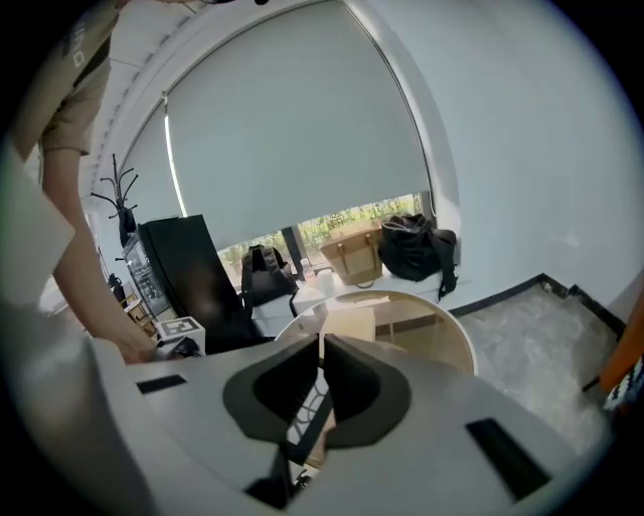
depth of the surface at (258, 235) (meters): 0.916
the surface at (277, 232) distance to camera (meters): 0.968
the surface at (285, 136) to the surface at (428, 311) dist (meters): 1.043
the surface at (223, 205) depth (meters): 0.878
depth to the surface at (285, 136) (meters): 0.690
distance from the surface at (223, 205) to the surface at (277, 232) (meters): 0.415
